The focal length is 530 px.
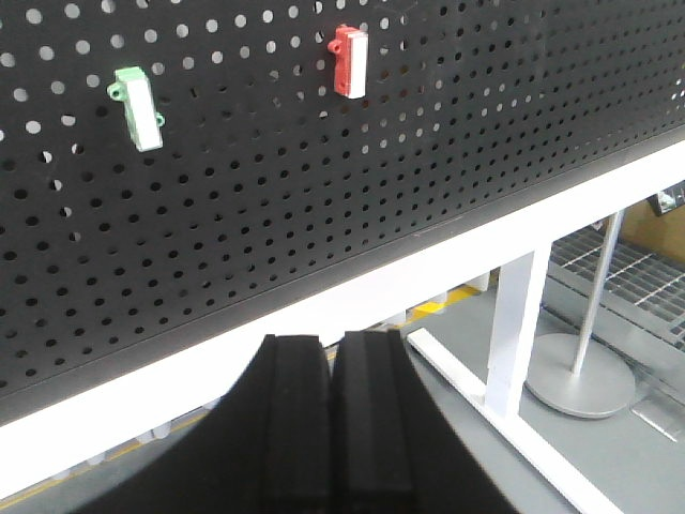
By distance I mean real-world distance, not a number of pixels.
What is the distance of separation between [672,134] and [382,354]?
605mm

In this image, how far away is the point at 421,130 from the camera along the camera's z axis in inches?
14.89

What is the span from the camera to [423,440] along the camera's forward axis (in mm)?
77

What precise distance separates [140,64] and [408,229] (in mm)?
236

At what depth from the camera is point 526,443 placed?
3.930 feet

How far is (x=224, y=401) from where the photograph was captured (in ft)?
0.28

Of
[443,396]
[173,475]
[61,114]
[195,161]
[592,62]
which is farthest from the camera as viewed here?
[443,396]

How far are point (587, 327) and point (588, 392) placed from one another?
180 mm

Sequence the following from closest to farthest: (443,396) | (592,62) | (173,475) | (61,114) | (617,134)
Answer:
(173,475), (61,114), (592,62), (617,134), (443,396)

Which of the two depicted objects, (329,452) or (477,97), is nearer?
(329,452)

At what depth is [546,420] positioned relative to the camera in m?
1.29

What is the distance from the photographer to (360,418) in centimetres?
8.2

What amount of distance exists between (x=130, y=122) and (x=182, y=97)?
3.2 centimetres

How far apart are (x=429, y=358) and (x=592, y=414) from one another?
407 millimetres

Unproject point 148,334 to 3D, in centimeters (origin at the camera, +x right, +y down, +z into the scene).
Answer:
(-11.7, 6.4, 33.6)

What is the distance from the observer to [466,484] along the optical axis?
0.223 feet

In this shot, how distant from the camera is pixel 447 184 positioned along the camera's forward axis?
1.372 feet

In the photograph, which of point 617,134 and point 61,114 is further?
point 617,134

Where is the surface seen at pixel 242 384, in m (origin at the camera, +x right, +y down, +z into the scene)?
(-0.015, 0.026, 0.090)

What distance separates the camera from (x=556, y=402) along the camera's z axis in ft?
4.25

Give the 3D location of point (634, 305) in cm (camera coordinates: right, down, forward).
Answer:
(75.1, 17.8, 131.7)

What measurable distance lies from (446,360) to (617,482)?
0.46m

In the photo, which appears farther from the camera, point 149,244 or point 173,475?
point 149,244
